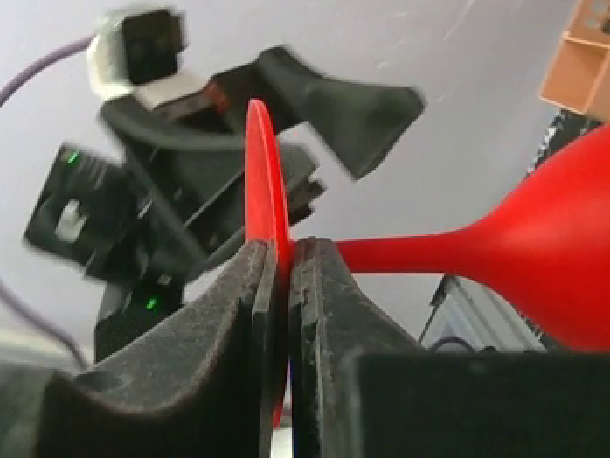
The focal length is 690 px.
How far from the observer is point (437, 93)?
2.622 ft

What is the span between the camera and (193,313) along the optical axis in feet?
0.321

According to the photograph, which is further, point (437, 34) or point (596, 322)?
point (437, 34)

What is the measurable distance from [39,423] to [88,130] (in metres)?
0.765

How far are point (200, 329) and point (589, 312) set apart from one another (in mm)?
105

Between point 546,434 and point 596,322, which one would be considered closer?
point 546,434

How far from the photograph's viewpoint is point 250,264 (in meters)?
0.121

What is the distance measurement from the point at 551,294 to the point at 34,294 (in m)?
0.788

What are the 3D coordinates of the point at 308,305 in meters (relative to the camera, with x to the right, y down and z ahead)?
(0.001, 0.011, 0.103)

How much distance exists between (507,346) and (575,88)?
0.941ft

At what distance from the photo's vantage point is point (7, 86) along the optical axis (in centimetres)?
72.2

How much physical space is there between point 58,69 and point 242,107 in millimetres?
402

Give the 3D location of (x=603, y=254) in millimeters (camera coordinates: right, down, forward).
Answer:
(68, 6, 154)

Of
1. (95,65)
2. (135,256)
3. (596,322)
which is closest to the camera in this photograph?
(596,322)

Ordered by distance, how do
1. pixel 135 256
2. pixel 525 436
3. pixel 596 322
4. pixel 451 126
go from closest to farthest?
pixel 525 436, pixel 596 322, pixel 135 256, pixel 451 126

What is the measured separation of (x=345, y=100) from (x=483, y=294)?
49.1cm

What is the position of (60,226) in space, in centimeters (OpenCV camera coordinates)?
(-14.8, -0.2, 42.1)

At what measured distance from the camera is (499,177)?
860 mm

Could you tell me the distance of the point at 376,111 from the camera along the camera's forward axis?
0.385 metres

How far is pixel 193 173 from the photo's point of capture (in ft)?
1.144

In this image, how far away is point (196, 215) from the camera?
1.151ft

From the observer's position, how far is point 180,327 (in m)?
0.093

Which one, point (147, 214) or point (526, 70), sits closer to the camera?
point (147, 214)
